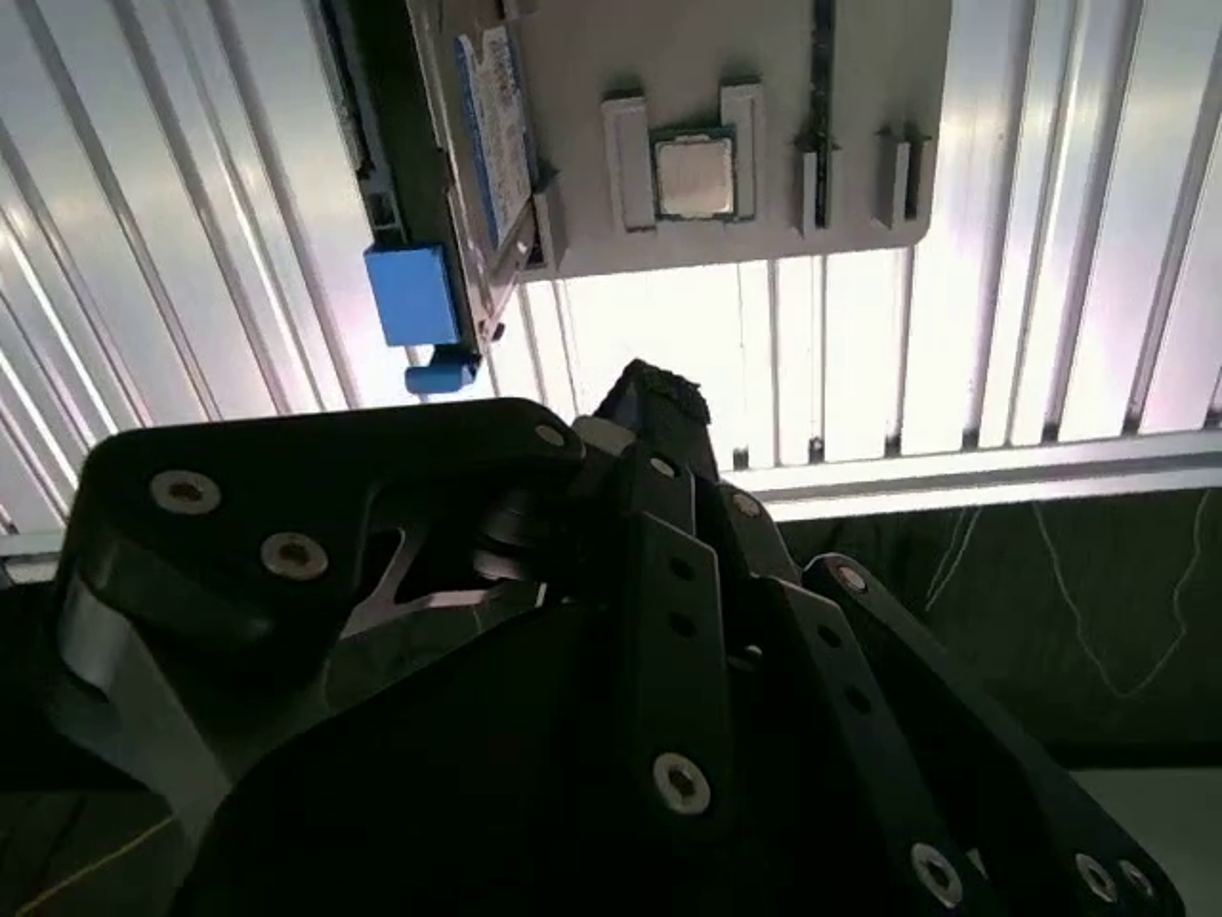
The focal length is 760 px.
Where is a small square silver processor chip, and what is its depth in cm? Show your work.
Location: (694, 163)
Edge pixels: (693, 134), (696, 218)
Size in the image = sqrt((696 - 693)**2 + (218 - 134)**2) = 84 px
Physical size ~ 3.4 cm
Distance from the camera = focal length * physical size / size in the image = 760 * 3.4 / 84 = 30.8 cm
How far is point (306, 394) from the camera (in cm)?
40.2
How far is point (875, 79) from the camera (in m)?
0.301
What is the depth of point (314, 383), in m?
0.398
